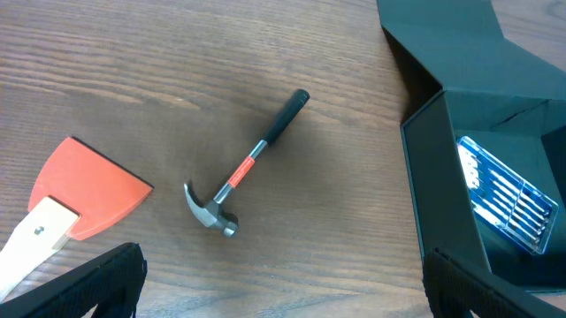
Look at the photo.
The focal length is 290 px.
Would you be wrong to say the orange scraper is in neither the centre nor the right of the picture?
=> No.
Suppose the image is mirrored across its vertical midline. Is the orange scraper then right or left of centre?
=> Right.
